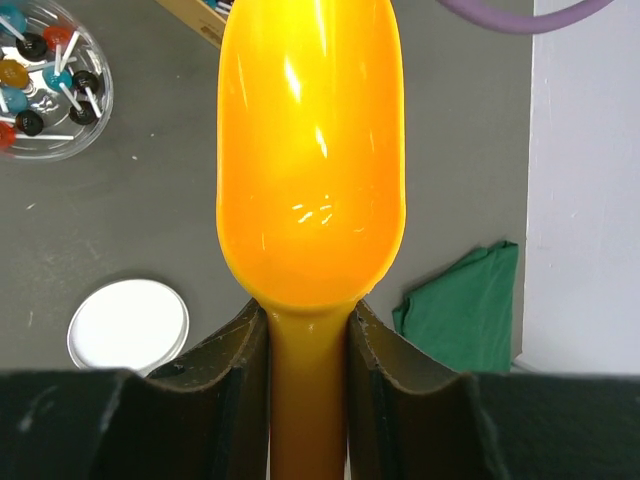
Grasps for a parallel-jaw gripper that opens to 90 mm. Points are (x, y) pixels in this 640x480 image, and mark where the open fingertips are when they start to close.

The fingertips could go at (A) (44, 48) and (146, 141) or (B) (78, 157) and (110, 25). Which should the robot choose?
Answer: B

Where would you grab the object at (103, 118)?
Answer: [[84, 161], [119, 26]]

